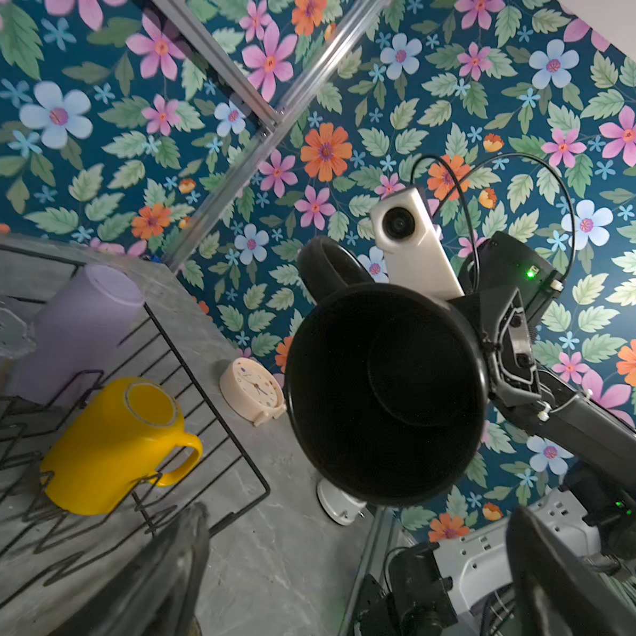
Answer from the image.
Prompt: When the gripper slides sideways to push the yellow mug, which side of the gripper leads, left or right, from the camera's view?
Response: left

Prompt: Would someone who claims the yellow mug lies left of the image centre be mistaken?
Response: no

